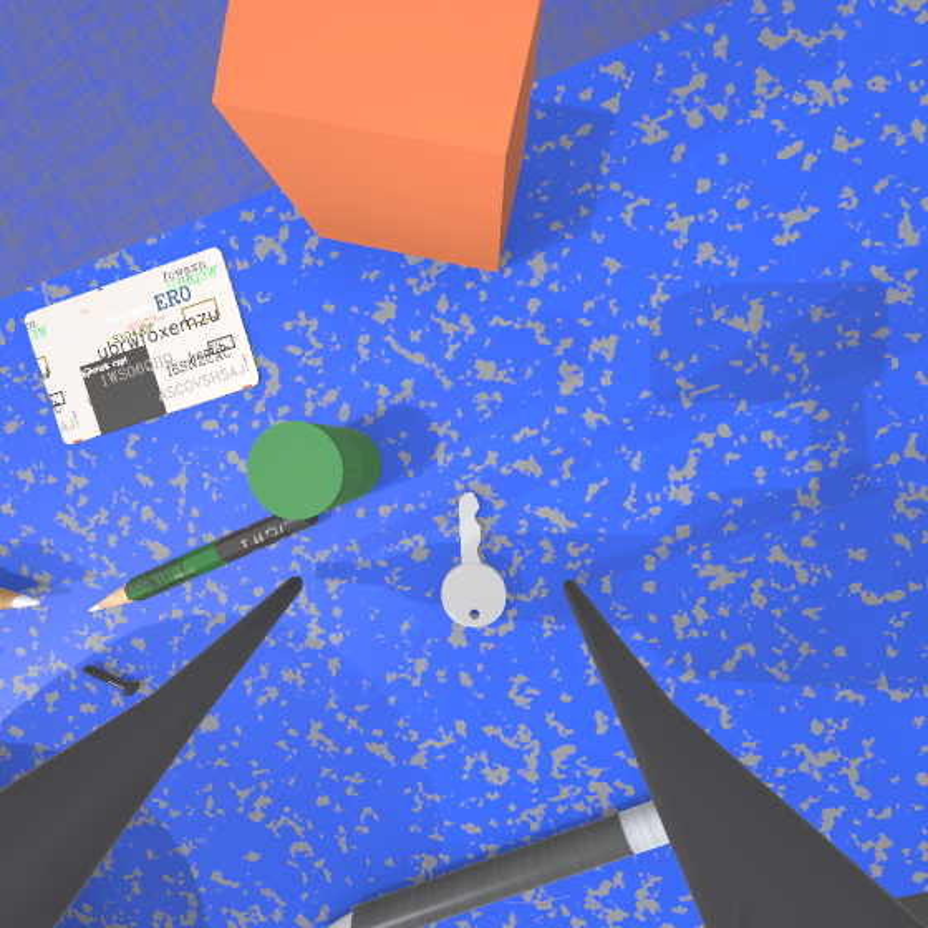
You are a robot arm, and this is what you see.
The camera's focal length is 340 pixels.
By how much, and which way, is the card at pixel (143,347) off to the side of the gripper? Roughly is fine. Just about 11 cm left.
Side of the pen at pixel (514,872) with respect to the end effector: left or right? Right, judging by the image.
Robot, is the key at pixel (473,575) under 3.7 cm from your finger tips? Yes
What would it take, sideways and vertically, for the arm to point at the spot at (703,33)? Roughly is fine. The move is 9 cm right and 19 cm up.
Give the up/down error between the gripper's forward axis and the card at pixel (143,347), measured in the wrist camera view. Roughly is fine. It's 9 cm up.
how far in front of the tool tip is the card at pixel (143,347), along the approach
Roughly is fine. Roughly 3 cm ahead of the tips.
